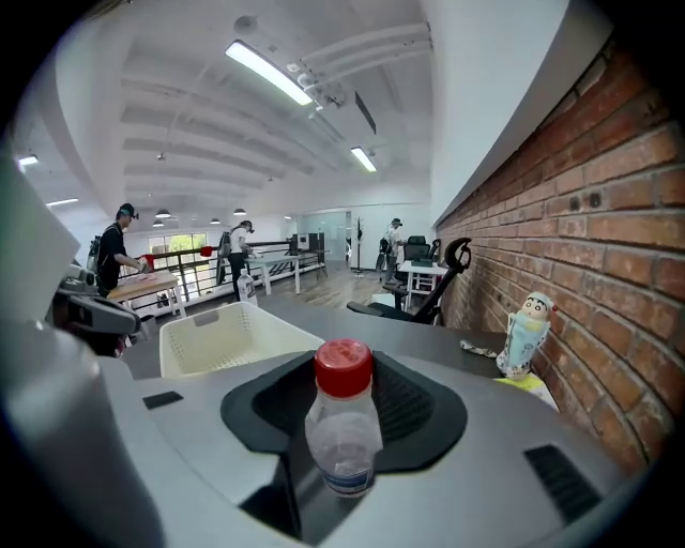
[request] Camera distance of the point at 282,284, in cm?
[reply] It's roughly 392.0 centimetres from the lens.
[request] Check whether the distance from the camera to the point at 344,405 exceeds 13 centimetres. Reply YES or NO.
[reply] NO
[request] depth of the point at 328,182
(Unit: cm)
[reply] Estimated at 521.2 centimetres.
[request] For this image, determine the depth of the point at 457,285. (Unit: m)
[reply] Somewhere near 1.402 metres.
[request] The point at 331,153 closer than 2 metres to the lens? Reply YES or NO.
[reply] NO
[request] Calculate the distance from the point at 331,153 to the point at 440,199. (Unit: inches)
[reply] It's about 142.9 inches.
